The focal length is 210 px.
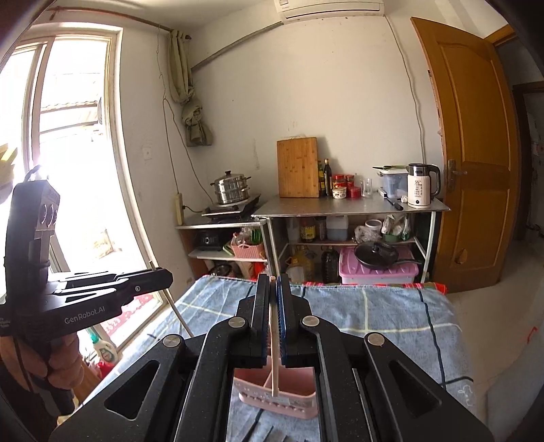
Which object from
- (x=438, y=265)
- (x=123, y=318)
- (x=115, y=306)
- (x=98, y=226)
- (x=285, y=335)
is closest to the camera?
(x=285, y=335)

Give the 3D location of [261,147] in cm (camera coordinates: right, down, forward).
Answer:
(-7.3, -64.1, 156.6)

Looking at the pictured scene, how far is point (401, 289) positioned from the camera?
18.16 inches

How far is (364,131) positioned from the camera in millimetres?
1267

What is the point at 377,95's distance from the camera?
1.13 meters

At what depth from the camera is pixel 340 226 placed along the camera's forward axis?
1.45 meters

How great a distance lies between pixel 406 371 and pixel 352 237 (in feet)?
5.01

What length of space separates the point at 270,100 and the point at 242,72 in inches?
14.73

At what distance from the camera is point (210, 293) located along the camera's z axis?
616mm

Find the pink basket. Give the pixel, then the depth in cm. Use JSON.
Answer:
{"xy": [292, 406], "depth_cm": 23.0}

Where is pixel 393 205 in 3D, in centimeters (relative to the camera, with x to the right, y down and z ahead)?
(70.6, -12.9, 104.9)

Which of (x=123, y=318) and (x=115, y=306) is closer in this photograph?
(x=115, y=306)

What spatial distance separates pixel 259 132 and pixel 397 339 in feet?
5.20

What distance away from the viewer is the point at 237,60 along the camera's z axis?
1.32m

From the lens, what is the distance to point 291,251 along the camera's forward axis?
1655 mm

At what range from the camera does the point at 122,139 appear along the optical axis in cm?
101.4

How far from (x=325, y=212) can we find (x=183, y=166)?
1.15 metres

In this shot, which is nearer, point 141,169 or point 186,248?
point 141,169
